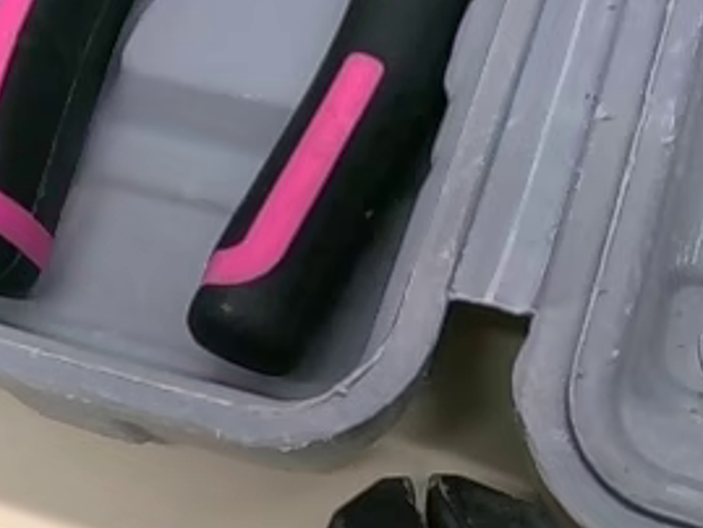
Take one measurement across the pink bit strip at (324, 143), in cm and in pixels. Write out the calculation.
True span ≈ 2.7 cm
Edge pixels: (228, 286), (380, 61)
Apparent span = sqrt((380 - 228)^2 + (286 - 61)^2) = 272 px
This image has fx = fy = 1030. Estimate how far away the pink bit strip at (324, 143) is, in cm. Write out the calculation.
Distance from the camera = focal length * true span / apparent span = 1030 * 2.7 / 272 = 10.2 cm
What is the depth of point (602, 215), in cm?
9.2
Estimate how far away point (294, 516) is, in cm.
11.0
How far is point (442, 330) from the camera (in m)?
0.093
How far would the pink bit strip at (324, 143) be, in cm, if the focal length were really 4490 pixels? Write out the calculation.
Distance from the camera = focal length * true span / apparent span = 4490 * 2.7 / 272 = 44.6 cm
